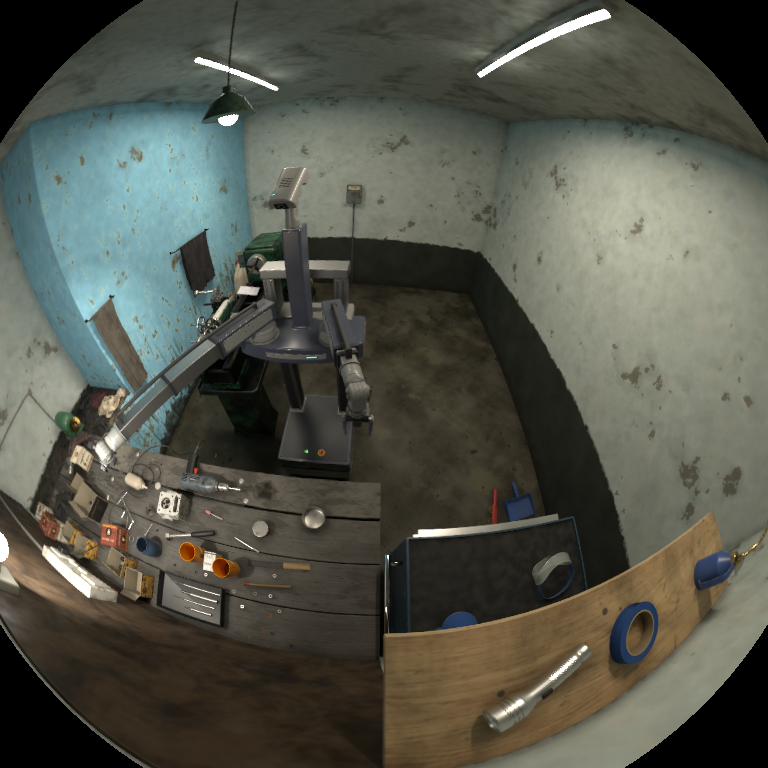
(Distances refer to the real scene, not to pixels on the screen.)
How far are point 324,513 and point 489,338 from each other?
2.819 metres

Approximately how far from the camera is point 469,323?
3.299m

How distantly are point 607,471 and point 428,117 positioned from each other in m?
3.695

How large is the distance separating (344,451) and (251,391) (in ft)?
2.313

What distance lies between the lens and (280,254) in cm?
207.1

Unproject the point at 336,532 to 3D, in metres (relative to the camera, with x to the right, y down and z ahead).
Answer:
(-0.177, 0.552, 0.903)

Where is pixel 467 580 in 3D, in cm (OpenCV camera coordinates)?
(26.3, 61.8, 67.6)

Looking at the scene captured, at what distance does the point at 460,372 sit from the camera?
105.53 inches

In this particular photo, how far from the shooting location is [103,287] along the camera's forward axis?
3.206ft

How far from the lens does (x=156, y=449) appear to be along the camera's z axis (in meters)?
1.641

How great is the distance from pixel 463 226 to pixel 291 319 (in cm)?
289.3

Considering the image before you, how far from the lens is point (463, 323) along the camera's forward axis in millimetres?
3283

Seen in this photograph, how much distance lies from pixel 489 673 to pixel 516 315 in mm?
2756

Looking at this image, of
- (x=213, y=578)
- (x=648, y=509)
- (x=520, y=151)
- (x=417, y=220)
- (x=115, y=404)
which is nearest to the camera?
(x=213, y=578)

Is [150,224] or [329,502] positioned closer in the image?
[329,502]

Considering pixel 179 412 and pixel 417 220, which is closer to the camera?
pixel 179 412

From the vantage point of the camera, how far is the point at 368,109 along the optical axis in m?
1.930

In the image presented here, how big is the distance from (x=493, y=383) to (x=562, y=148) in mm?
2360

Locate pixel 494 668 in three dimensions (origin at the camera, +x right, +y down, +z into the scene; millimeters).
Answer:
(138, 354, 185)

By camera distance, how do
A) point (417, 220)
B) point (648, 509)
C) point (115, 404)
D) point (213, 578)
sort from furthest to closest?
point (417, 220) → point (115, 404) → point (648, 509) → point (213, 578)

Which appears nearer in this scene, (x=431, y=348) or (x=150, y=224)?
(x=150, y=224)

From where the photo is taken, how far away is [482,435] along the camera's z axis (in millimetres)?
2192

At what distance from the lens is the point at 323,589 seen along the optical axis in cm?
75.1
